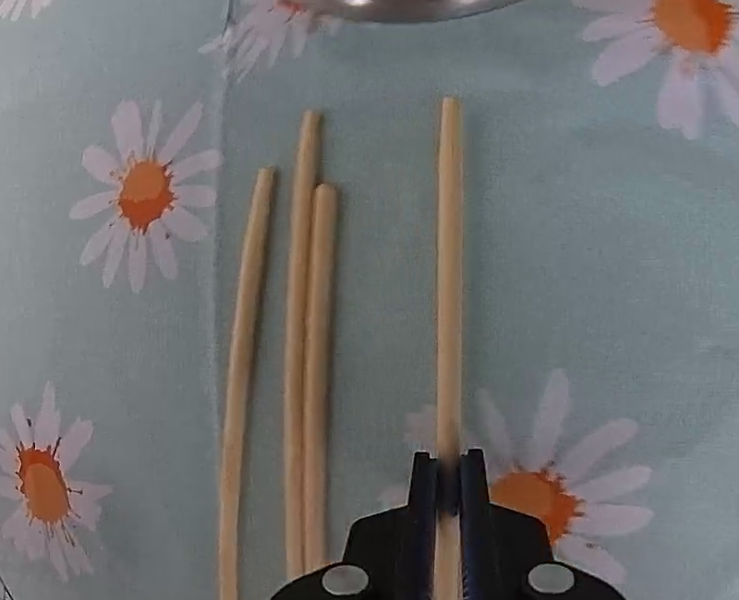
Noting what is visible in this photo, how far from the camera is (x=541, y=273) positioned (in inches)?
4.96

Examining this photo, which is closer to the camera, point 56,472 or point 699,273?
point 699,273

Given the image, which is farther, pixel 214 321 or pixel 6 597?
pixel 6 597

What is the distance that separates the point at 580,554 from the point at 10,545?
201 mm

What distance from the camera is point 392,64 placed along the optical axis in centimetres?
13.5

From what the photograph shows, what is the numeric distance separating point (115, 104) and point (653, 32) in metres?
0.153

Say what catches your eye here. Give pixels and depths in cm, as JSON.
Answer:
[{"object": "daisy-print tablecloth", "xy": [681, 271], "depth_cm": 11.8}]

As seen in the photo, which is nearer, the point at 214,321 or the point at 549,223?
the point at 549,223

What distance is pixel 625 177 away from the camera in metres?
0.121

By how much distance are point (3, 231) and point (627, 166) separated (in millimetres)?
196

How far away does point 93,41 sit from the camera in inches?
6.31

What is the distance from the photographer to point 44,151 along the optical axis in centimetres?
16.4

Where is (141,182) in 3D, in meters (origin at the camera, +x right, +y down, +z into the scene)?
(-0.066, -0.034, 0.153)

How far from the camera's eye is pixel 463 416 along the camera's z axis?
0.428 ft

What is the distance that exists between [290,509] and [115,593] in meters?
0.081

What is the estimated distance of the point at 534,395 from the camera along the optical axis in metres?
0.126

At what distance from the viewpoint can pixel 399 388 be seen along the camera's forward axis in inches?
5.28

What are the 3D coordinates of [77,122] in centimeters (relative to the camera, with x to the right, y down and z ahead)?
(-9.6, -5.8, 16.1)
